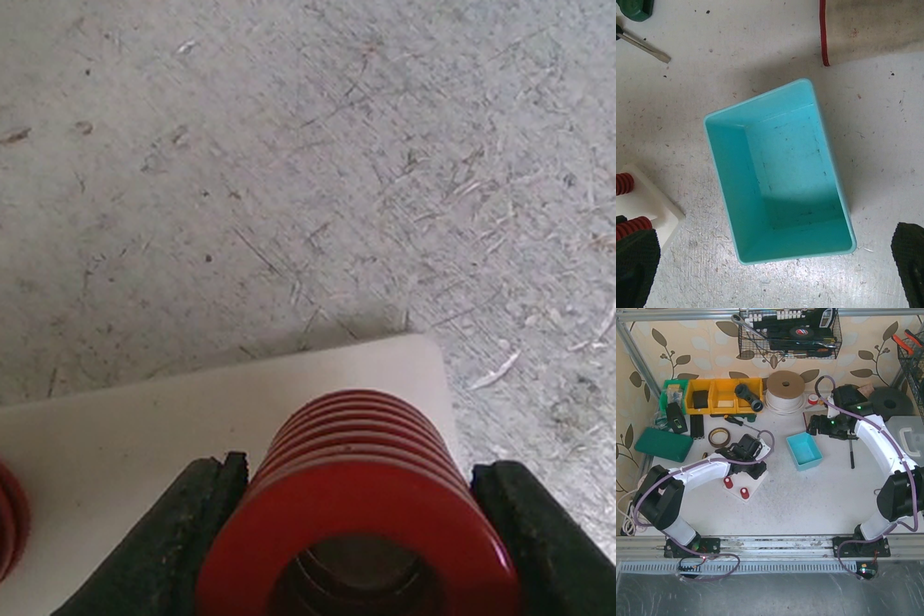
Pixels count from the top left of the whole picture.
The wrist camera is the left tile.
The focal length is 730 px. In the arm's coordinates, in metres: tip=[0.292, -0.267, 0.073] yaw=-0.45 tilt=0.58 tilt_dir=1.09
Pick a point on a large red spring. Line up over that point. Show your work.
Large red spring: at (355, 455)
Spot straight below the gripper: (364, 503)
Offset right in the picture ≈ 0.000 m
Offset up in the picture ≈ 0.010 m
Picture right, in the arm's axes = (cos(yaw), sin(yaw)) = (cos(-0.45), sin(-0.45)) = (0.900, -0.435)
Picture up, in the arm's axes = (-sin(yaw), cos(yaw)) = (0.435, 0.900)
Move = offset right × picture right + offset up × picture up = 0.000 × (0.900, -0.435) + 0.010 × (0.435, 0.900) = (0.004, 0.009) m
Goal = tip + move = (0.292, -0.267) + (0.004, 0.009) = (0.296, -0.258) m
Length of the move = √(0.004² + 0.009²) = 0.010 m
Lined up to begin with (within 0.02 m)? 0.010 < 0.02, so yes
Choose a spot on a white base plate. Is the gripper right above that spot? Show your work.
White base plate: at (125, 427)
Spot straight below the gripper: (364, 503)
Offset right in the picture ≈ -0.050 m
Offset up in the picture ≈ 0.004 m
Picture right, in the arm's axes = (cos(yaw), sin(yaw)) = (cos(-0.45), sin(-0.45)) = (0.900, -0.435)
Picture up, in the arm's axes = (-sin(yaw), cos(yaw)) = (0.435, 0.900)
Move = offset right × picture right + offset up × picture up = -0.050 × (0.900, -0.435) + 0.004 × (0.435, 0.900) = (-0.043, 0.025) m
Goal = tip + move = (0.292, -0.267) + (-0.043, 0.025) = (0.249, -0.242) m
Length of the move = √((-0.043)² + 0.025²) = 0.050 m
Lined up (within 0.02 m)? 0.050 ≥ 0.02, so no
